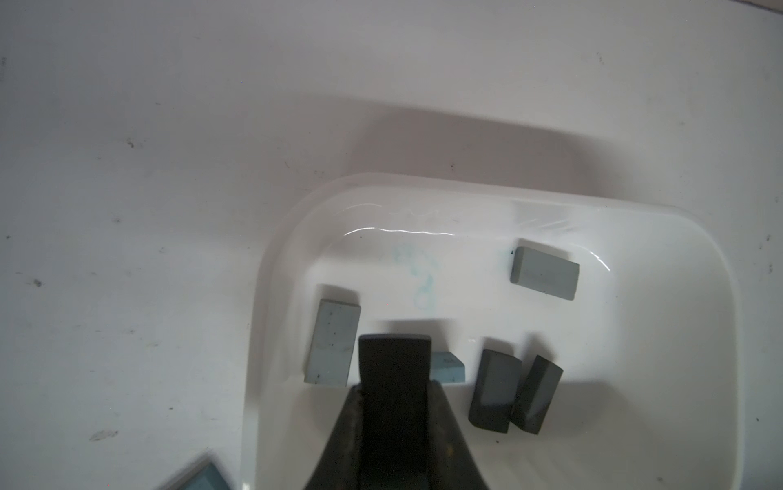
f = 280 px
The width of the black rectangular eraser at <498, 375> is three centimetres.
